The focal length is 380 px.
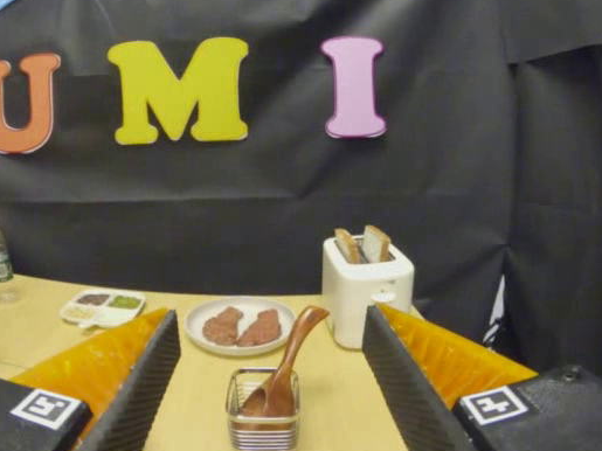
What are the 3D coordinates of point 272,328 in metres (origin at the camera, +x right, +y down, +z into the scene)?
(-0.045, 0.209, 0.644)

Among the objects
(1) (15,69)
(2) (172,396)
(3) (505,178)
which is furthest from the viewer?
(3) (505,178)

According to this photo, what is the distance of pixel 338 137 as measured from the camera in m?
0.95

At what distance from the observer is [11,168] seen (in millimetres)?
776

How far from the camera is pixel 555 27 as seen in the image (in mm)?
682

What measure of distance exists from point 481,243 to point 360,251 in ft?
1.75

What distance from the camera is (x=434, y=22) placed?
88.4 cm

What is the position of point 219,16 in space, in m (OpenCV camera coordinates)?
(-0.206, -0.613, 0.827)

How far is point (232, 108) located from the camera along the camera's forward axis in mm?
903

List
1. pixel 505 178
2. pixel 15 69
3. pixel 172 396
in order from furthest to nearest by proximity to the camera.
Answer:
1. pixel 505 178
2. pixel 15 69
3. pixel 172 396

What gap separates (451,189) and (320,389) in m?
0.73

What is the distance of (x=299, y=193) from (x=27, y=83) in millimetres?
812

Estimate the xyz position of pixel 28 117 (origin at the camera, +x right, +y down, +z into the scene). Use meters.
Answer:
(-0.712, -0.294, 0.760)

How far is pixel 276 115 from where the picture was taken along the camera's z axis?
924 millimetres

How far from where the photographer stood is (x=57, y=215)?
0.87 m

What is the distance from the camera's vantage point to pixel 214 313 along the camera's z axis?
27.29 inches

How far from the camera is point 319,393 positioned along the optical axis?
0.48 m

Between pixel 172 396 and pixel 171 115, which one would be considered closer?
pixel 172 396

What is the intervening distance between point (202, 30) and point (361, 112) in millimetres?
488

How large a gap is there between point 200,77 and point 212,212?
40.0 cm

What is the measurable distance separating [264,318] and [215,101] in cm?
61.2

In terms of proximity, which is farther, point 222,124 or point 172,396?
point 222,124

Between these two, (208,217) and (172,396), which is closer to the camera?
(172,396)
